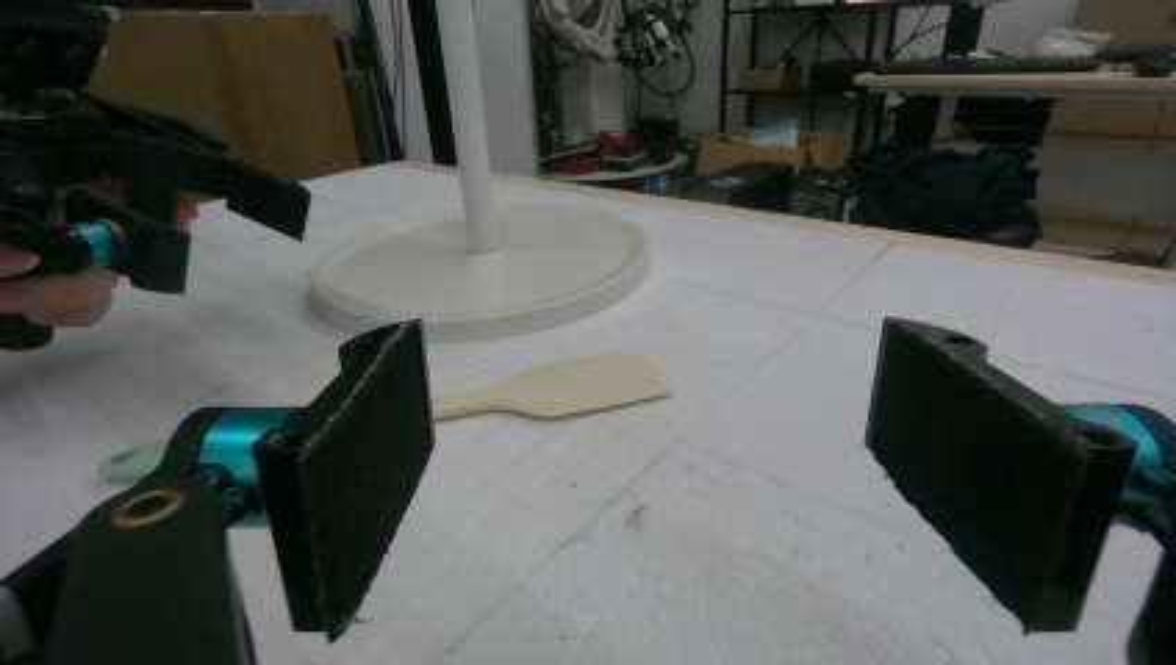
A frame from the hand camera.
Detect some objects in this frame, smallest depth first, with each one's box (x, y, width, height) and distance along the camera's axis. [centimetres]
- beige spatula: [97, 355, 574, 127], 25.3 cm
- white round stand: [311, 205, 341, 136], 35.3 cm
- black bag: [849, 144, 191, 94], 99.5 cm
- black keyboard: [1096, 42, 80, 19], 132.4 cm
- black keyboard: [874, 55, 227, 20], 135.2 cm
- cardboard box: [1048, 100, 114, 36], 164.1 cm
- cardboard box: [1043, 133, 111, 25], 170.5 cm
- cardboard box: [89, 11, 272, 169], 175.2 cm
- cardboard box: [696, 127, 150, 48], 276.4 cm
- cardboard box: [738, 66, 64, 25], 306.2 cm

